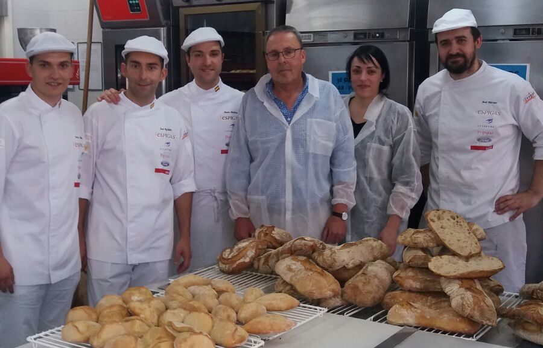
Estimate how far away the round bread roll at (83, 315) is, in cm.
130.7
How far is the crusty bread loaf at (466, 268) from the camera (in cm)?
141.4
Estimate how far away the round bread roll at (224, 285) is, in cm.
148.9
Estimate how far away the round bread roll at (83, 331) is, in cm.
121.9
